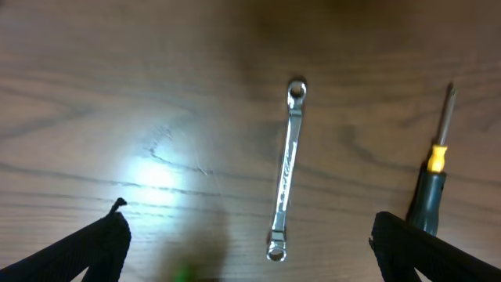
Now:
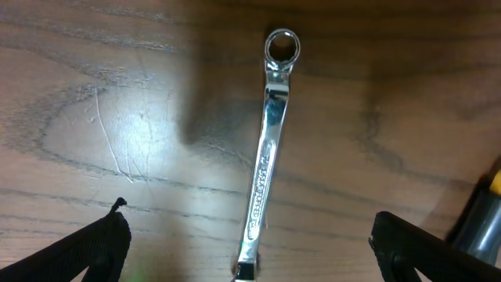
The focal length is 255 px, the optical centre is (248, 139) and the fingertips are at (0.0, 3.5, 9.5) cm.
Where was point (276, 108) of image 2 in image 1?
[295, 124]
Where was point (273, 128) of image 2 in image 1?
[294, 135]
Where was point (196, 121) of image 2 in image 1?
[247, 134]
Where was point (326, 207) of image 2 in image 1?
[327, 189]
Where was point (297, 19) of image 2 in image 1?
[305, 75]
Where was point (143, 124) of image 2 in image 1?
[216, 137]
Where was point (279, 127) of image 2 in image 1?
[297, 135]
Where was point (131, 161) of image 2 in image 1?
[207, 161]
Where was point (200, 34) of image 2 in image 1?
[248, 86]
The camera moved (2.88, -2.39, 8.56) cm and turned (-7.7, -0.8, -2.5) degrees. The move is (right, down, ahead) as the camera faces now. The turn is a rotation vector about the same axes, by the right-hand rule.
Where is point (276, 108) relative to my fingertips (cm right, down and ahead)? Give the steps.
Same point in image 1: (295, 124)
Lens distortion: small
Corrected for the turn = (295, 124) rotated by (7.7, 0.8, 2.5) degrees = (301, 91)
Shift in x = 301 - 276 = 25 px
Pixels from centre = 301 - 248 = 53 px
Depth = (focal length * move right - pixels from centre * move ahead) / shift = (255 * 2.88 - 53 * 8.56) / 25 = (734.4 - 453.68) / 25 = 280.72 / 25 = 11.2 cm
Right of the camera = (x - centre x) * depth / focal length = (276 - 248) * 11.2 / 255 = 1.2 cm
Down from the camera = (y - centre y) * depth / focal length = (108 - 139) * 11.2 / 255 = -1.4 cm
From the fingertips = (right, down, depth) - fingertips = (1.2, -1.4, 11.2) - (0.0, 3.5, 9.5) = (1.2, -4.9, 1.7) cm
Between the fingers? no
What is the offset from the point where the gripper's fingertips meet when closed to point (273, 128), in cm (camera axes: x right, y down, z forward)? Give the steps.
Same point in image 1: (294, 135)
Lens distortion: small
Corrected for the turn = (294, 135) rotated by (7.7, 0.8, 2.5) degrees = (299, 103)
Shift in x = 299 - 273 = 26 px
Pixels from centre = 299 - 248 = 51 px
Depth = (focal length * move right - pixels from centre * move ahead) / shift = (255 * 2.88 - 51 * 8.56) / 26 = (734.4 - 436.56) / 26 = 297.84 / 26 = 11.5 cm
Right of the camera = (x - centre x) * depth / focal length = (273 - 248) * 11.5 / 255 = 1.1 cm
Down from the camera = (y - centre y) * depth / focal length = (128 - 139) * 11.5 / 255 = -0.5 cm
From the fingertips = (right, down, depth) - fingertips = (1.1, -0.5, 11.5) - (0.0, 3.5, 9.5) = (1.1, -4.0, 2.0) cm
Between the fingers? no
